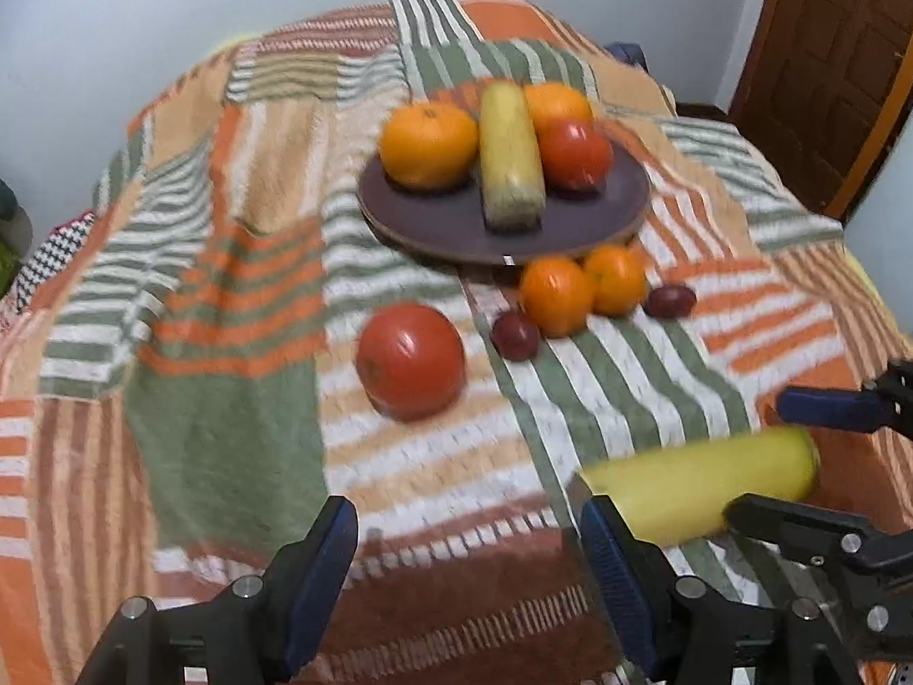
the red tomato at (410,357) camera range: 6.1 inches
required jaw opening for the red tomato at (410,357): 1.7 inches
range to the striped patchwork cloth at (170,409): 6.2 inches
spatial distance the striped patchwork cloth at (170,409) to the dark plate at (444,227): 6.9 inches
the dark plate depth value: 9.1 inches
